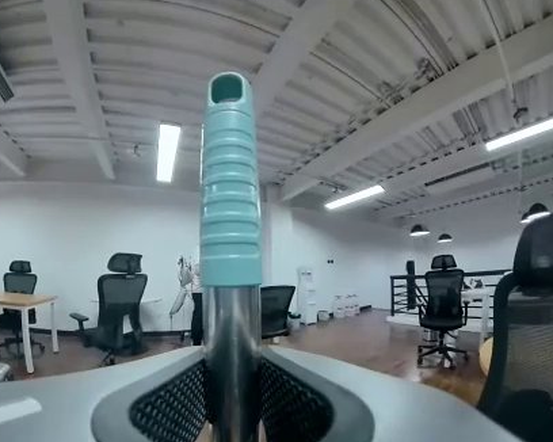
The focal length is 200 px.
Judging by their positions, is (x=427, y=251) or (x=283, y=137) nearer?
(x=283, y=137)

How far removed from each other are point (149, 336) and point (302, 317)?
9.433 ft

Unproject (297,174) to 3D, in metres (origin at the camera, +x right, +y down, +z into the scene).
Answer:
(0.372, -0.814, 3.606)

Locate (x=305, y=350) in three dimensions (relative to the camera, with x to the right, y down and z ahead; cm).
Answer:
(45.0, 174.0, 247.9)

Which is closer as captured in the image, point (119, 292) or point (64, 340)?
point (119, 292)

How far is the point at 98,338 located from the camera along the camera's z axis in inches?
40.96

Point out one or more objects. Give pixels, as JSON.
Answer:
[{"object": "mop", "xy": [229, 197]}]

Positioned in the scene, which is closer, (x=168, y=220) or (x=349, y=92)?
(x=349, y=92)

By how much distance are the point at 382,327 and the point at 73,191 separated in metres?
5.820

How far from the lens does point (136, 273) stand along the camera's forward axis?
141.9 centimetres

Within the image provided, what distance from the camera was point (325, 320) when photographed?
4.154 m

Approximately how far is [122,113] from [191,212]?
1.860 meters

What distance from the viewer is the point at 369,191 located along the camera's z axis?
329.9cm

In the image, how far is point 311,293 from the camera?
4.020m

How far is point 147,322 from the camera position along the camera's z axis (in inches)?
98.57

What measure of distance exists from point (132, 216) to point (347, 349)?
3.782 metres

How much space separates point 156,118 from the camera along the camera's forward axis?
6.984 ft

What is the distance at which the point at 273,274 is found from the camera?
3673mm
